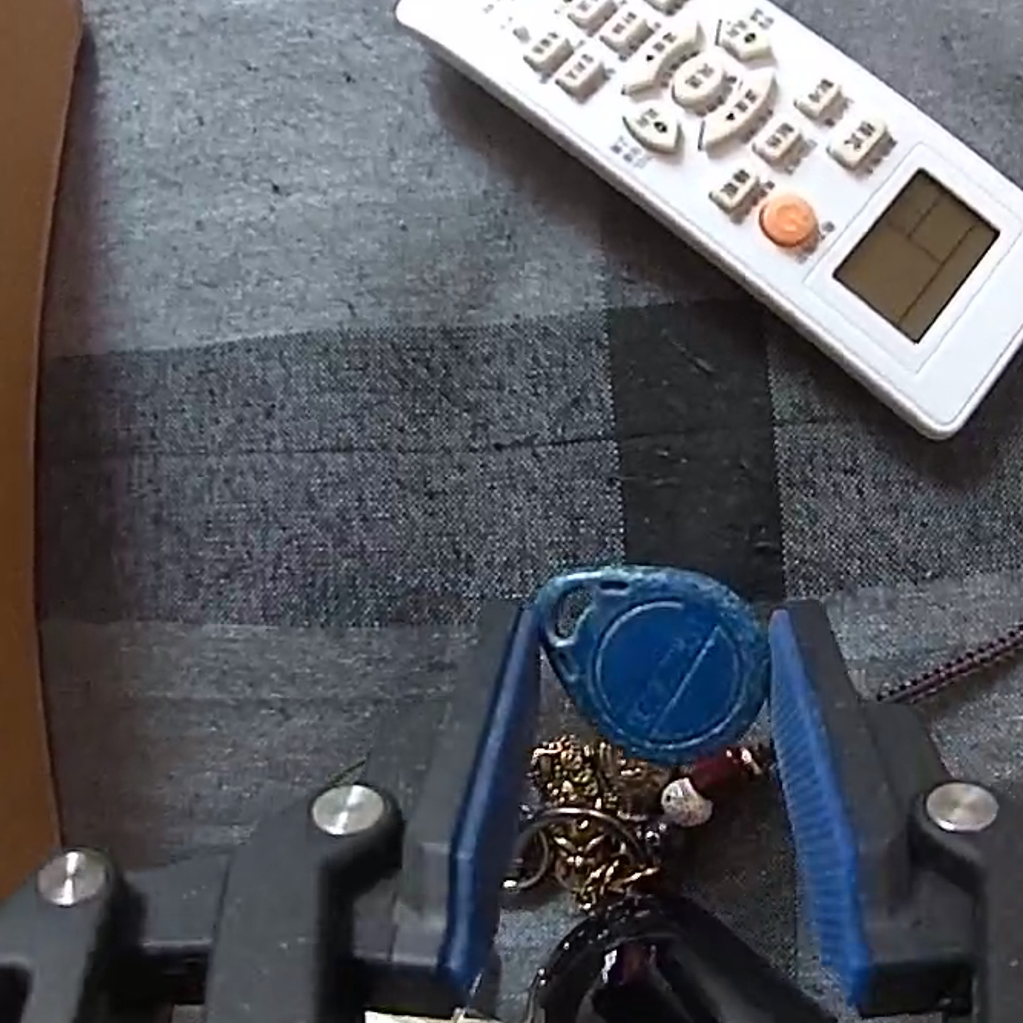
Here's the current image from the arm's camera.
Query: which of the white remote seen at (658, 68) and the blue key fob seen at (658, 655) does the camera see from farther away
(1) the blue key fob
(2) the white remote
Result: (2)
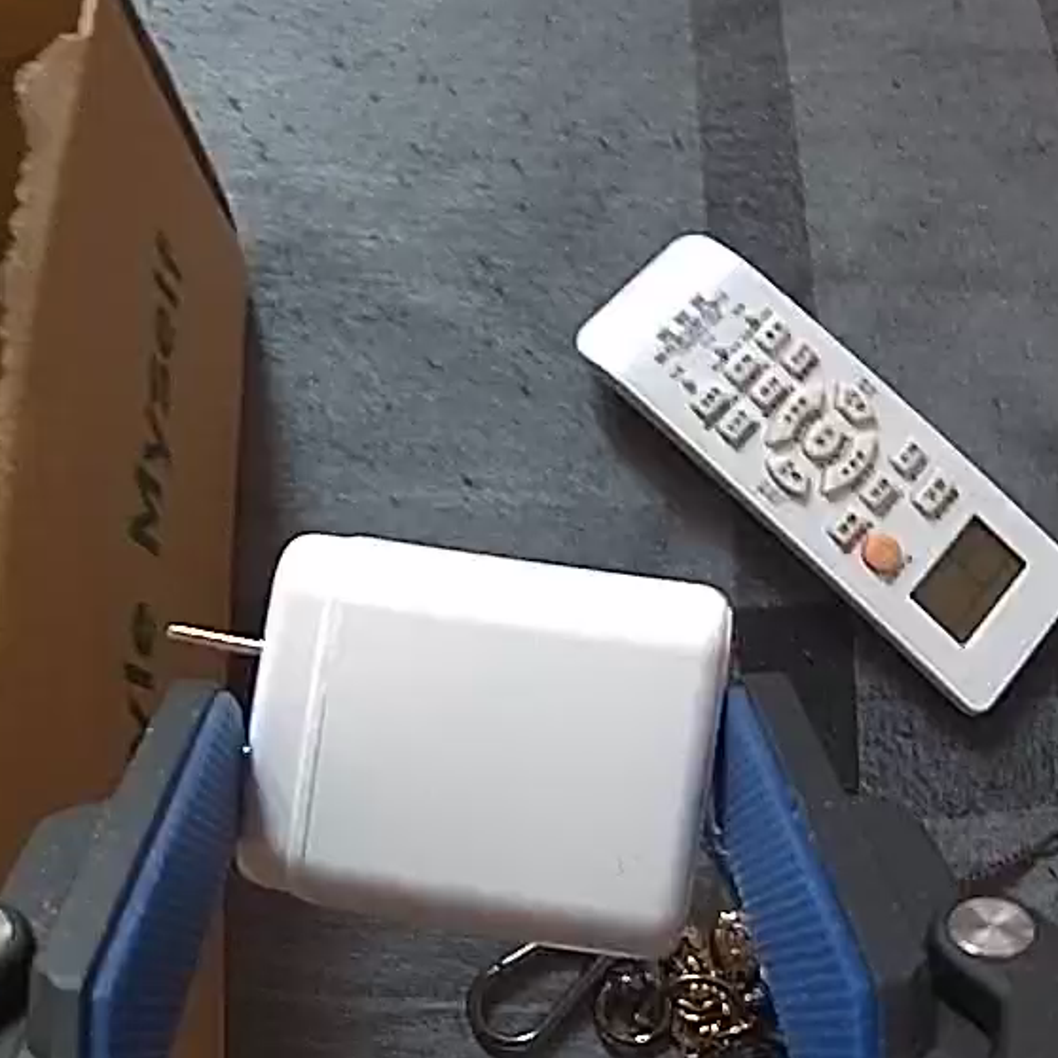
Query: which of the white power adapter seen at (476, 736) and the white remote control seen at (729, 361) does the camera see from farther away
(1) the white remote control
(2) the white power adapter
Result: (1)
